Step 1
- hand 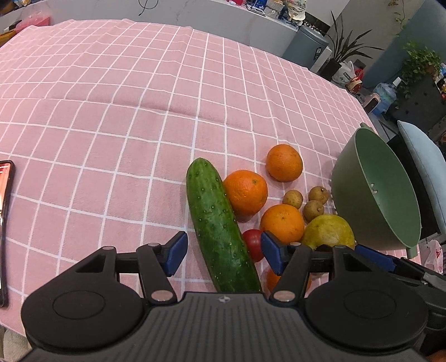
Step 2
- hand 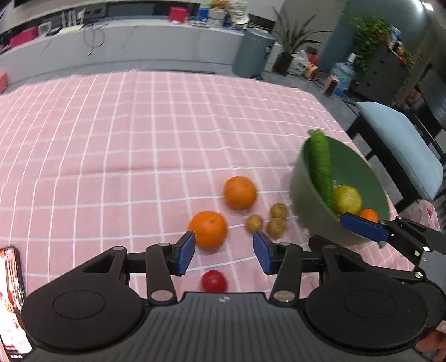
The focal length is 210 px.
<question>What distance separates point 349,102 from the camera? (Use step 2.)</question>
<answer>Maybe 2047 millimeters.</answer>
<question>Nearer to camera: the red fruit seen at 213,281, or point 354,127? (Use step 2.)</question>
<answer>Should be the red fruit seen at 213,281.</answer>
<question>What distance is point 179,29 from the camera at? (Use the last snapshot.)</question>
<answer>Maybe 1191 millimeters.</answer>
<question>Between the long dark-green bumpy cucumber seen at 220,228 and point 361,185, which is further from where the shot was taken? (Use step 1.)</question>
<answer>Point 361,185, it's more distant.</answer>
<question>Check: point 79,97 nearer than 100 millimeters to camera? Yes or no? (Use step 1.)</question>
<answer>No.</answer>
